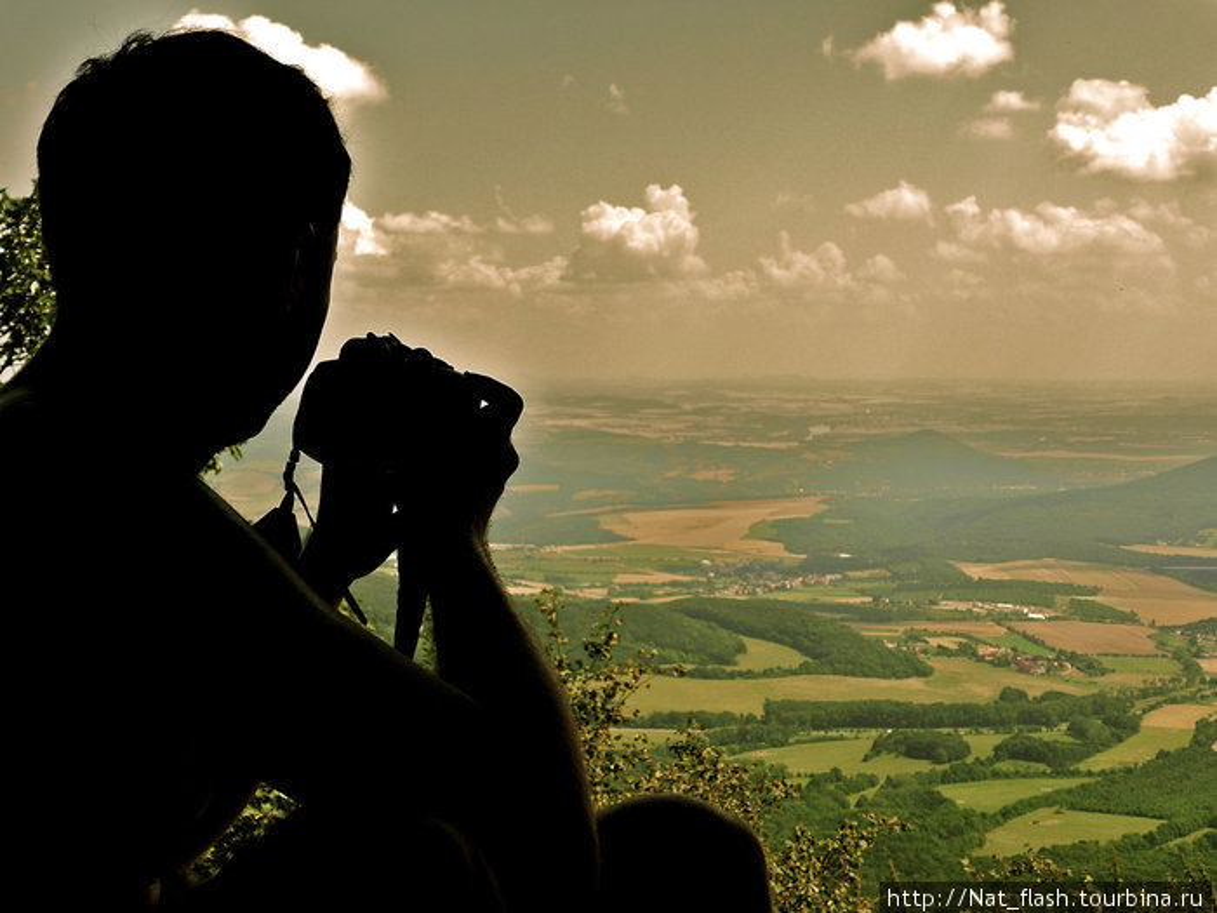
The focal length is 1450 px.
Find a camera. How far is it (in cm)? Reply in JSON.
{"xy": [397, 409], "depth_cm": 85.0}
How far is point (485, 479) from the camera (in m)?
0.853
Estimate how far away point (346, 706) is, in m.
0.765
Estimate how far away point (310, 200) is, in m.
0.800
